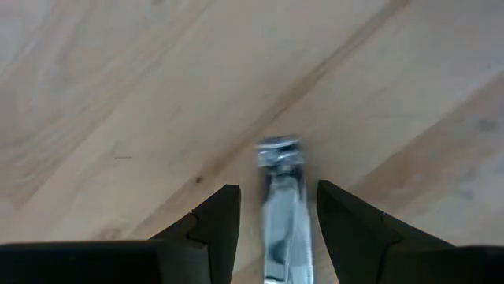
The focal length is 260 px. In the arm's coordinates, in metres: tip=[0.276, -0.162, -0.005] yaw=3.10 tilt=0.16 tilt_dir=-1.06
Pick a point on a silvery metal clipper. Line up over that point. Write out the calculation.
Silvery metal clipper: at (280, 209)
Going straight down, the gripper lands at: (277, 189)
Offset right in the image ≈ 0.001 m
Offset up in the image ≈ -0.008 m
Image right, in the arm's axes = (cos(yaw), sin(yaw)) = (cos(3.10), sin(3.10)) = (-0.999, 0.042)
Image up, in the arm's axes = (-sin(yaw), cos(yaw)) = (-0.042, -0.999)
Move = offset right × image right + offset up × image up = 0.001 × (-0.999, 0.042) + (-0.008) × (-0.042, -0.999) = (-0.001, 0.008) m
New position = tip + move = (0.276, -0.162) + (-0.001, 0.008) = (0.275, -0.154) m
Distance to move = √((-0.001)² + 0.008²) = 0.008 m
Lined up before moving (within 0.02 m)? 0.008 < 0.02, so yes
